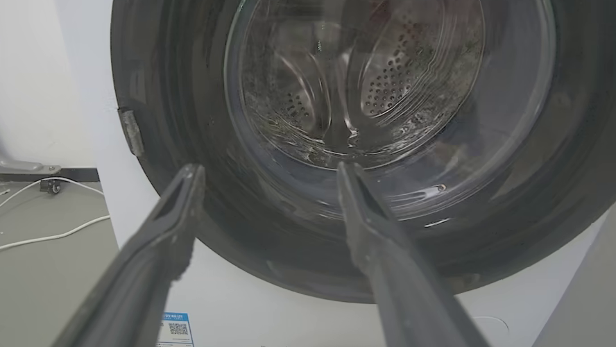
Is it the spot at (x=93, y=216) or the spot at (x=179, y=59) that's farther from the camera?
the spot at (x=93, y=216)
For the spot at (x=32, y=53) and the door at (x=390, y=43), which is farther from the camera?
the spot at (x=32, y=53)
Could you estimate how far the spot at (x=411, y=107) is from the camera, in mm?
409 mm
Compare the spot at (x=237, y=246) with the spot at (x=98, y=96): which one is closer to the camera?
the spot at (x=98, y=96)
